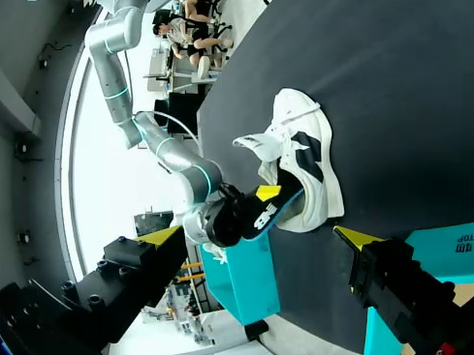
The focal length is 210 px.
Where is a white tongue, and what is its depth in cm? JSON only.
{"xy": [264, 145], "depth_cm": 33.3}
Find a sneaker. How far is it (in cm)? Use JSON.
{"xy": [294, 145], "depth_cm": 35.5}
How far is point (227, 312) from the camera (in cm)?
222.1
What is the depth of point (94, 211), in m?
2.320
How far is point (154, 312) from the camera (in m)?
2.268
